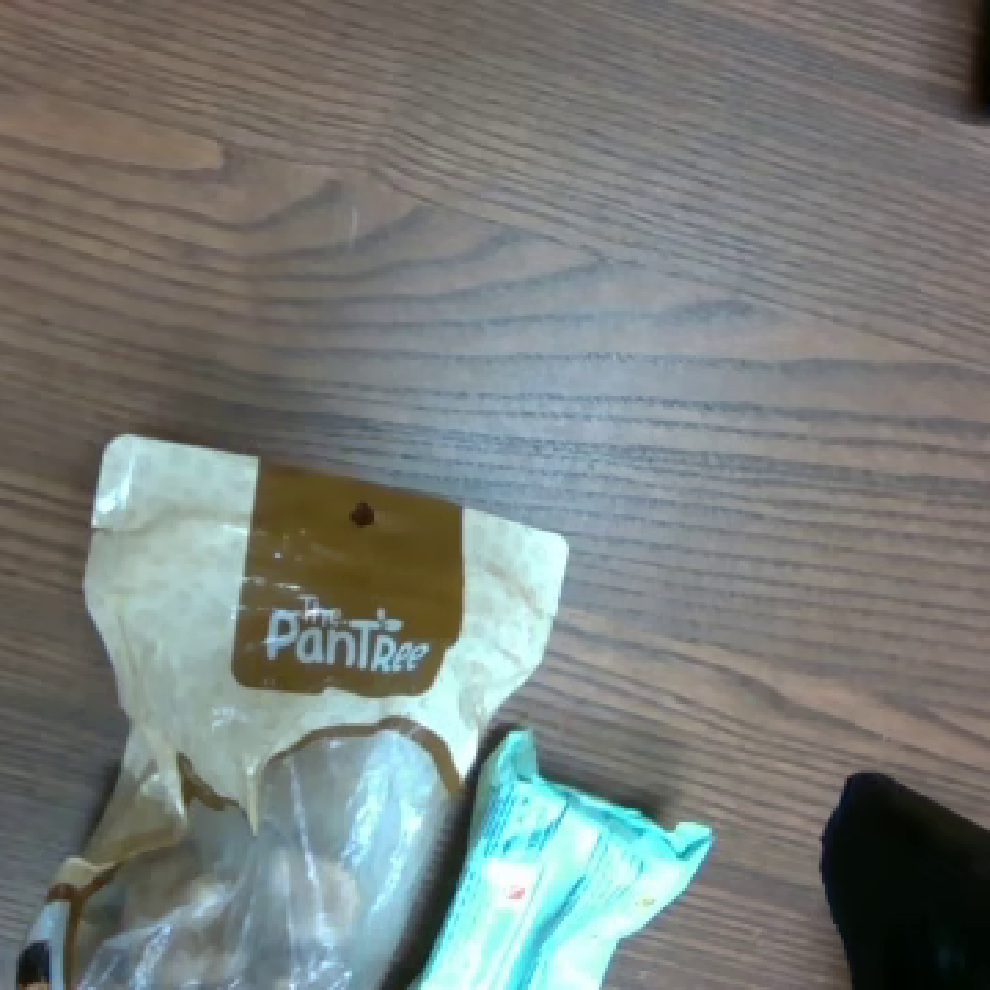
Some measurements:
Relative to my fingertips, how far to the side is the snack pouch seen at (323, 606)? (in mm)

left: 20

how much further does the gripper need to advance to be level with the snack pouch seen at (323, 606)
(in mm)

142

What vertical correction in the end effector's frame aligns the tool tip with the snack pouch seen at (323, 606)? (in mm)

down: 66

